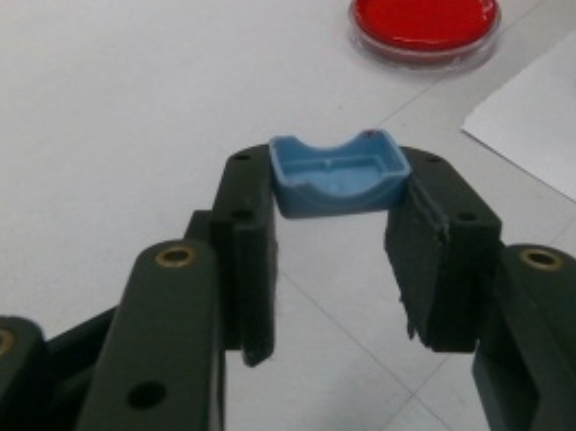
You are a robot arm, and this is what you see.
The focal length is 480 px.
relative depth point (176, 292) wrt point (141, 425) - 21 millimeters
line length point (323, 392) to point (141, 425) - 112 millimeters
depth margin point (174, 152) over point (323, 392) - 74 millimeters
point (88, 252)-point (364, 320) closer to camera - point (364, 320)
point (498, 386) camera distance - 77 millimeters
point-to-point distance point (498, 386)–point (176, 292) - 55 millimeters
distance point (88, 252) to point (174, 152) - 62 millimeters
